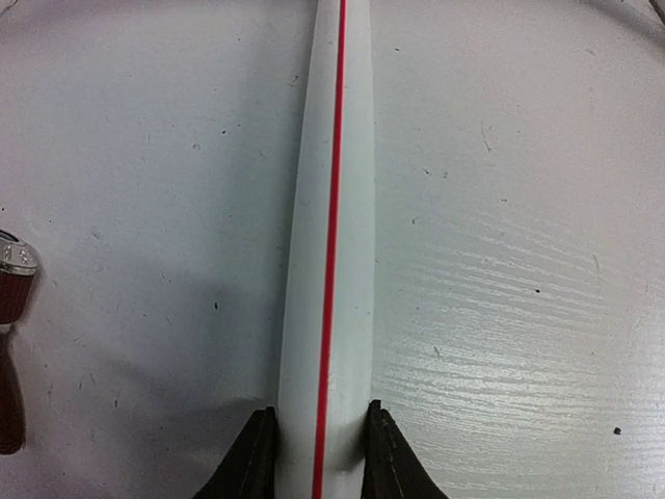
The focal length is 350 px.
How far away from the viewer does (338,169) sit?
12.1 cm

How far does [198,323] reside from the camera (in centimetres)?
11.1

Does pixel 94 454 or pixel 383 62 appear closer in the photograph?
pixel 94 454

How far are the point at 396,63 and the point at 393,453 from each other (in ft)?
0.505

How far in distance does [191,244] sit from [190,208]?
0.048 feet

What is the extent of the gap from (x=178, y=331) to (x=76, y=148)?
108 mm

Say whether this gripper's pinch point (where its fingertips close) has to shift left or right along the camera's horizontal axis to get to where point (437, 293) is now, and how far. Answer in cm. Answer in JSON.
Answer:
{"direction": "right", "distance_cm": 3.7}

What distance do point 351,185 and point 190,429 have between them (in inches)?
3.87

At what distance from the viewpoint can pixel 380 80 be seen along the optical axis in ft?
0.474

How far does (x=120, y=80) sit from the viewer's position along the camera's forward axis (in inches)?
6.05

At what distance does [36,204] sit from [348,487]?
174 mm

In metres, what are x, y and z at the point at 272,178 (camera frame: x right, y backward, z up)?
(-0.019, -0.129, 0.024)

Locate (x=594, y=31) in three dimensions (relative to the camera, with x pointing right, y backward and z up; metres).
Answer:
(0.192, -0.168, 0.150)

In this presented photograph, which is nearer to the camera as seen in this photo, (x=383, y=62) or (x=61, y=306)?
(x=61, y=306)

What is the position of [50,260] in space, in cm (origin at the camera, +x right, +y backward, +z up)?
(-11.6, -12.0, -0.7)

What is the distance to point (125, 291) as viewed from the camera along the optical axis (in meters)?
0.115

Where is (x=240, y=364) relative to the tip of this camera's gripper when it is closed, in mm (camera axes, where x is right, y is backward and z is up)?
(-27, -12, 13)

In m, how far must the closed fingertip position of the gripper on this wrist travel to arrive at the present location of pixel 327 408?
0.009

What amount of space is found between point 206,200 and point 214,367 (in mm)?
60

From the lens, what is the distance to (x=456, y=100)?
140 mm

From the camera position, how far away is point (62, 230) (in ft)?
0.408

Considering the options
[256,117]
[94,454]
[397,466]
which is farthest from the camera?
[256,117]

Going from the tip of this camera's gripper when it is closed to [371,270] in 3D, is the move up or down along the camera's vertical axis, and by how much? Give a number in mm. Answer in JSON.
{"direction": "up", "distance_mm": 43}

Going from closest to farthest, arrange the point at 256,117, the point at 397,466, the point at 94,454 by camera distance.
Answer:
the point at 397,466, the point at 94,454, the point at 256,117

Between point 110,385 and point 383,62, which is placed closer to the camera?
point 110,385

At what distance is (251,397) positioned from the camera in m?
0.102

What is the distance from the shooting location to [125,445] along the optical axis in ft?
0.314
